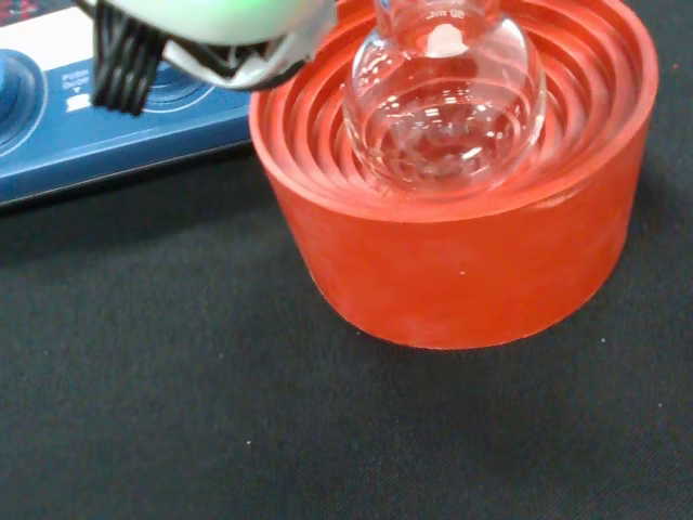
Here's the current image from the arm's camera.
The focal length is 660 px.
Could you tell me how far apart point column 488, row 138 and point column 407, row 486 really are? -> Estimated: 83 millimeters.
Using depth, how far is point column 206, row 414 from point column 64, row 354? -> They're about 51 millimeters apart.
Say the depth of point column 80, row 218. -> Close to 224 millimeters.
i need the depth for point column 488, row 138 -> That's 158 millimeters.
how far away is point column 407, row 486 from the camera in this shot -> Roughly 148 millimeters from the viewpoint.
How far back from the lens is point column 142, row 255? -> Estimated at 208 millimeters.
